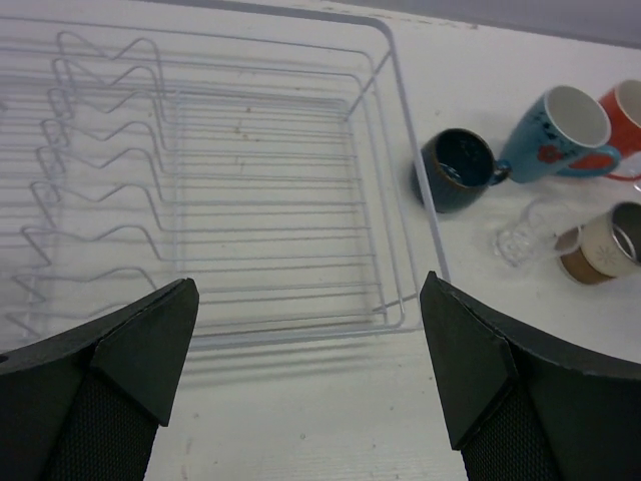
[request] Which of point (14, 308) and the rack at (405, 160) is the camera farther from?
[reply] the rack at (405, 160)
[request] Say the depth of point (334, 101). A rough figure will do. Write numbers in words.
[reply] forty-eight centimetres
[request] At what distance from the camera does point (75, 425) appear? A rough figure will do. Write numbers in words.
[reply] eight centimetres
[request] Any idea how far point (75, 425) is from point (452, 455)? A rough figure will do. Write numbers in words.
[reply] thirty-six centimetres
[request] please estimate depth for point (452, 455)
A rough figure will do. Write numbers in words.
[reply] thirty-six centimetres
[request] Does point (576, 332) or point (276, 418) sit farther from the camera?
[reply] point (576, 332)
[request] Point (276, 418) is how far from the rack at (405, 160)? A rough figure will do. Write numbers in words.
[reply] thirty-two centimetres
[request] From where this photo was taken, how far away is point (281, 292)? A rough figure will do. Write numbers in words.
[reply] thirty-eight centimetres
